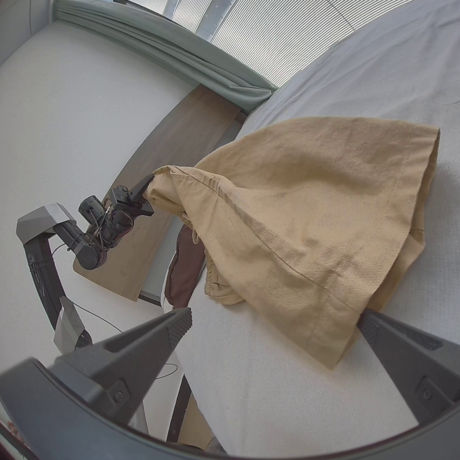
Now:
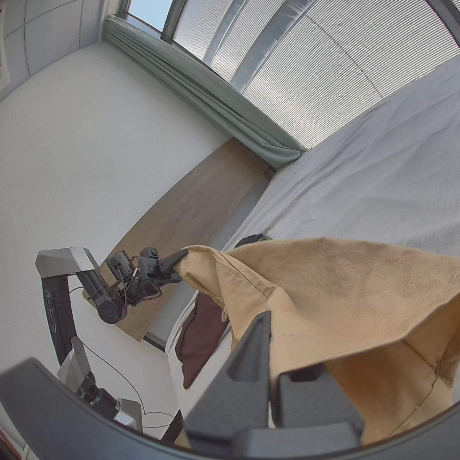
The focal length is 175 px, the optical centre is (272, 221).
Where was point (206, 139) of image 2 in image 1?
[171, 90]
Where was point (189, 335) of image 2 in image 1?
[174, 275]
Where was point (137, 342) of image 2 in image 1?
[133, 302]
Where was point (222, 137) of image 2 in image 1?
[189, 86]
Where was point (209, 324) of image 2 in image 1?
[190, 257]
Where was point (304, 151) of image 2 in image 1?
[275, 90]
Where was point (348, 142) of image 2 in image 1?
[317, 69]
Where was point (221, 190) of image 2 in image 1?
[193, 138]
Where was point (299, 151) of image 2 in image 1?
[271, 89]
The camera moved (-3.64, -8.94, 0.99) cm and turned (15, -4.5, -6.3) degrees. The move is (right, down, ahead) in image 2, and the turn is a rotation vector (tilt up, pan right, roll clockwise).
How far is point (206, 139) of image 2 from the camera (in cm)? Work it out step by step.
Match in image 1: (171, 90)
Lens distortion: too large to triangulate
Estimated depth ≈ 127.2 cm
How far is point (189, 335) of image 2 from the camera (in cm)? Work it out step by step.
Match in image 1: (174, 275)
Lens distortion: too large to triangulate
Estimated depth ≈ 45.0 cm
